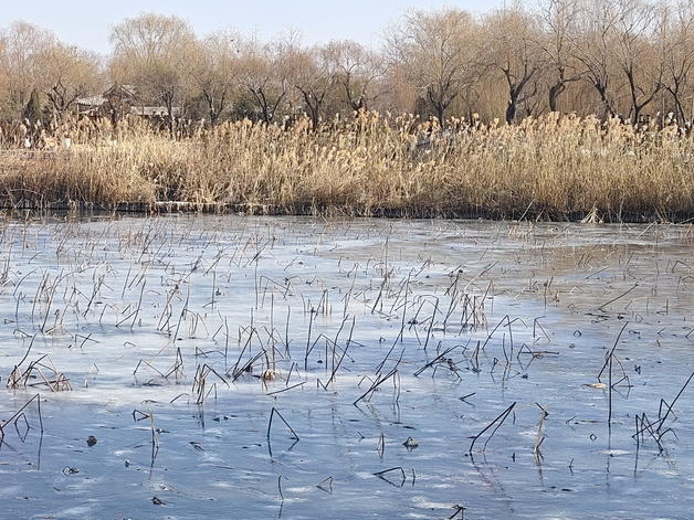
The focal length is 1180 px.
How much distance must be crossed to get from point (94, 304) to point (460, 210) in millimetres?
10261

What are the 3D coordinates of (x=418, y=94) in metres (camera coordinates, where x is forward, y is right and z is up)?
(61.42, 3.67, 8.54)

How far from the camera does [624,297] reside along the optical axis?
9196 millimetres

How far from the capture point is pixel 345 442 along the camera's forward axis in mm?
4796

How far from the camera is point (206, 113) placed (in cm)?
6853

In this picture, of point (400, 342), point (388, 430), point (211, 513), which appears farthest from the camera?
point (400, 342)

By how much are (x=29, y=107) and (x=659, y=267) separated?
2041 inches

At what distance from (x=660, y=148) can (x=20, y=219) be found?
918 centimetres

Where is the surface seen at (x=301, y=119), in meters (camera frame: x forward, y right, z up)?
(19.46, -0.75, 2.29)

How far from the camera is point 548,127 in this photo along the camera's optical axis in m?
17.6

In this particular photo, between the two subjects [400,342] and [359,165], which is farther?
[359,165]

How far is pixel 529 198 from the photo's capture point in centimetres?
1756

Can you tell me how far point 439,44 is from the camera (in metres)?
60.1

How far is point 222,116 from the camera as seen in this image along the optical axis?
66843 mm

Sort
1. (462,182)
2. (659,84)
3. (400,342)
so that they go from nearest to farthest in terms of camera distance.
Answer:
(400,342) < (462,182) < (659,84)

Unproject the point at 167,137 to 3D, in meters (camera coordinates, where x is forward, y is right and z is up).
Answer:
(20.33, -3.07, 2.10)

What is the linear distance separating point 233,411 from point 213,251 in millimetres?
7174

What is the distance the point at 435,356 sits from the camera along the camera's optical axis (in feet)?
22.0

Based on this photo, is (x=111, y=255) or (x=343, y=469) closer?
(x=343, y=469)

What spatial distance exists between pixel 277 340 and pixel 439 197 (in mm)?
11337

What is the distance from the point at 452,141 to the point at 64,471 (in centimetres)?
1503

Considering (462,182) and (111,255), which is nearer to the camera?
(111,255)

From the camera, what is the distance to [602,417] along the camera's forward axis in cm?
520
